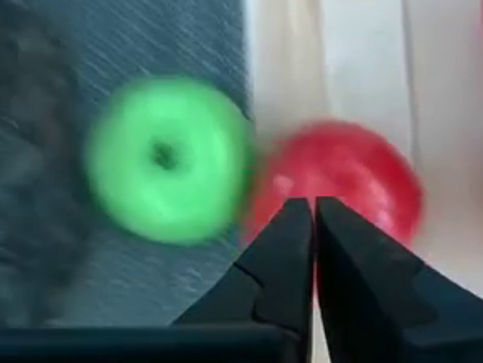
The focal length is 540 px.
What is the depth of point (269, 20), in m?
0.299
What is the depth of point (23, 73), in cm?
31.2
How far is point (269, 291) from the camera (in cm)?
6.7
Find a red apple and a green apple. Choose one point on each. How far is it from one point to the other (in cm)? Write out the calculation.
Red apple: pixel (363, 172), depth: about 22.2 cm
Green apple: pixel (167, 157), depth: about 23.6 cm
Offset across the image: about 8.4 cm
Depth offset = 23.6 - 22.2 = 1.4 cm
Distance = sqrt(offset across the image^2 + depth offset^2) = sqrt(8.4^2 + 1.4^2) = 8.5 cm
